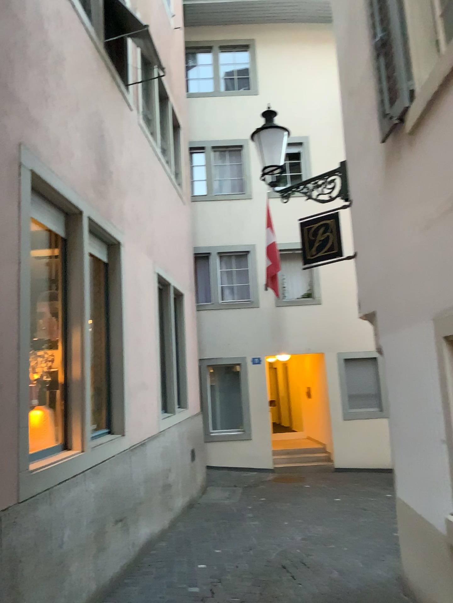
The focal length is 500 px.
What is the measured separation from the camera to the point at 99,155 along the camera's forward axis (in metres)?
4.91

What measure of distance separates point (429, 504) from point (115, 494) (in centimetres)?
265

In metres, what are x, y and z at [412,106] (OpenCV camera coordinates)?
(1.15, -1.16, 3.09)

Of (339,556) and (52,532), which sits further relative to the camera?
(339,556)

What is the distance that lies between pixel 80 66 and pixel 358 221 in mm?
2973

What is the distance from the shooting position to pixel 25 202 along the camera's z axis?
3.41 metres

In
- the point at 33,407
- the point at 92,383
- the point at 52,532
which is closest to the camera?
the point at 52,532

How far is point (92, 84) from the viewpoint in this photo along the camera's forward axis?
16.2 ft

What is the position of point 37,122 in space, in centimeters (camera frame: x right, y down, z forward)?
(-135, -124, 362)

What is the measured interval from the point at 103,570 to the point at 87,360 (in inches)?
67.6

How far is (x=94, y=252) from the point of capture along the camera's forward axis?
15.5 feet

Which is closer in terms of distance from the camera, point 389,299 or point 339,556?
point 389,299

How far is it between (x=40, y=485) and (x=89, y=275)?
1962 millimetres

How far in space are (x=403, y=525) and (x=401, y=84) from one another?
320 cm

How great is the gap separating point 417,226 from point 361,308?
174 cm

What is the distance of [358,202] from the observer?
4.75 metres

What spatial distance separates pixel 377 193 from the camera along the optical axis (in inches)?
166

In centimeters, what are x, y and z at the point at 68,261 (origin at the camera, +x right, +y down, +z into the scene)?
(-134, -29, 430)

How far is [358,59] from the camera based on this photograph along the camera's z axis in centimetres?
446

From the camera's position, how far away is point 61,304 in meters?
4.28

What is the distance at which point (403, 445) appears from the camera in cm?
376

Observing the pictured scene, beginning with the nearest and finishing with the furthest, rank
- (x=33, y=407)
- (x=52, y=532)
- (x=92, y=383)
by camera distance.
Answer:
1. (x=52, y=532)
2. (x=33, y=407)
3. (x=92, y=383)

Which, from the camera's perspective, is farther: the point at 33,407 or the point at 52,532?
the point at 33,407
